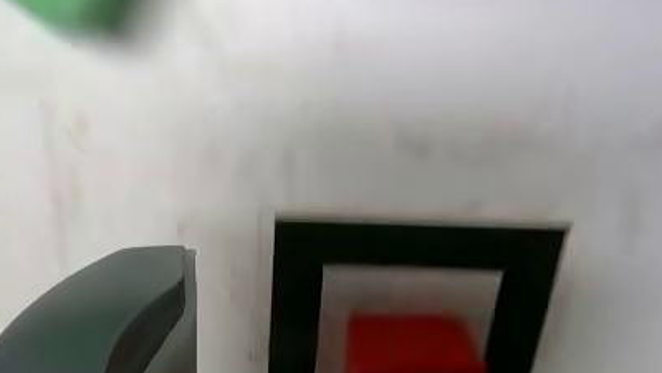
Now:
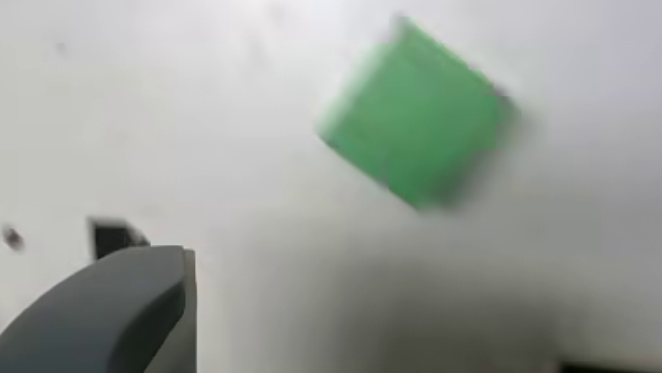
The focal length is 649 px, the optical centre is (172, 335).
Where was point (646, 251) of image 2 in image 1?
[345, 83]
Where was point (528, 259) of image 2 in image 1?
[233, 103]
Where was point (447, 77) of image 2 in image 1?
out of view
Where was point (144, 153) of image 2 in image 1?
out of view
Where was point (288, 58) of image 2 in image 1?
out of view
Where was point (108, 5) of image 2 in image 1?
out of view
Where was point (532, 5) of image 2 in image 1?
out of view
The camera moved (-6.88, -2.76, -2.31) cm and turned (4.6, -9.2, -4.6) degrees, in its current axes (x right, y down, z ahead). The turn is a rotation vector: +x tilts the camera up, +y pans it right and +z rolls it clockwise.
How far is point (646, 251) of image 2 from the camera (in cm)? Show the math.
Same point in image 1: (345, 83)
Lens distortion: too large to triangulate
Depth ≈ 21.5 cm
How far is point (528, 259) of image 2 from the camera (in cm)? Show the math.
Same point in image 1: (233, 103)
Lens distortion: small
Corrected for the turn = (233, 103) rotated by (-4.6, 9.2, 4.6) degrees = (354, 164)
Parallax in x = 354 - 528 = -174 px
Pixels from centre = 354 - 172 = 182 px
Depth = (focal length · move right - pixels from centre · move ahead) / parallax = (649 · (-6.88) - 182 · (-2.31)) / (-174) = (-4465.12 - (-420.42)) / (-174) = -4044.7 / (-174) = 23.2 cm
